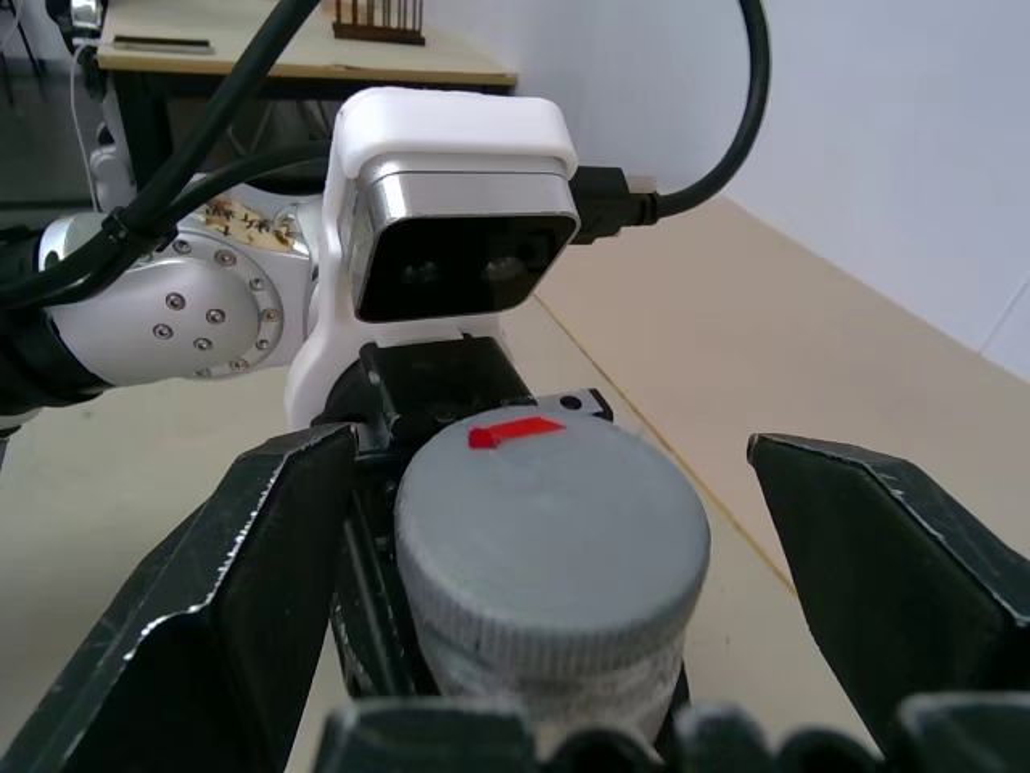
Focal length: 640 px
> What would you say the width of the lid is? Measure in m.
Close to 0.046 meters.
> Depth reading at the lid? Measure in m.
I'd estimate 0.091 meters.
